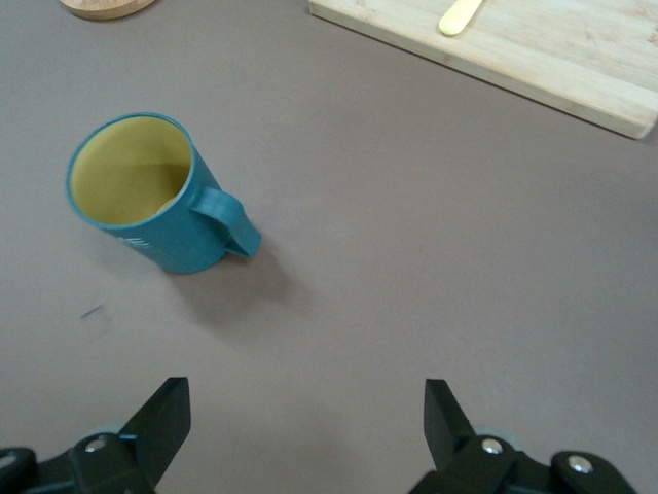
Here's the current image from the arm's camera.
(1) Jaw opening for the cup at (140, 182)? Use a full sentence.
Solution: A grasp on the cup at (140, 182) requires a jaw opening of about 6.9 centimetres.
